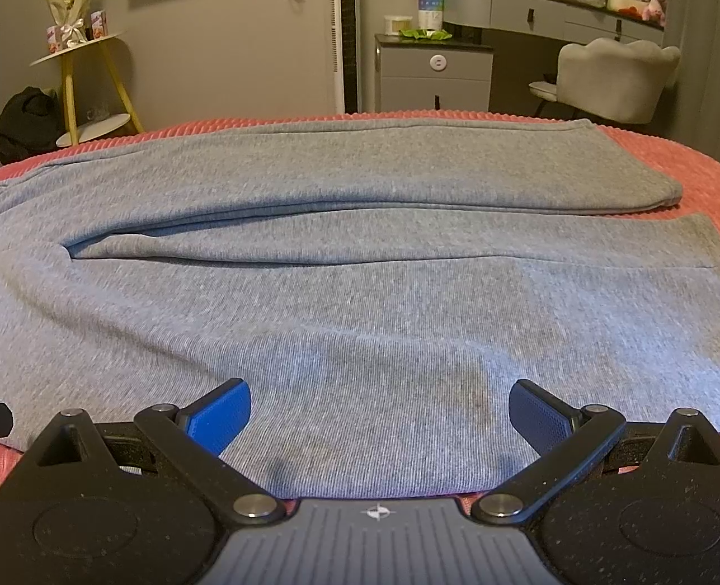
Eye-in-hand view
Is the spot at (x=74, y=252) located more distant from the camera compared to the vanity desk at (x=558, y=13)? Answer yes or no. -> no
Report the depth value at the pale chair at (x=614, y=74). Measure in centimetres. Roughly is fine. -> 105 cm
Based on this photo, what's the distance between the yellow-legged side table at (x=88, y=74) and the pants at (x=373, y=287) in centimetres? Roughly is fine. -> 225 cm
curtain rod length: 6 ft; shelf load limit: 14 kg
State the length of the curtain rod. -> 6 ft
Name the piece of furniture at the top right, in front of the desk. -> a pale chair
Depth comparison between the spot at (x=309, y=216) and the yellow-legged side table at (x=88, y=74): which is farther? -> the yellow-legged side table at (x=88, y=74)
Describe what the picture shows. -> A gripper with blue pads is held in front of a grey garment spread out on a red ribbed surface, with furniture in the room behind.
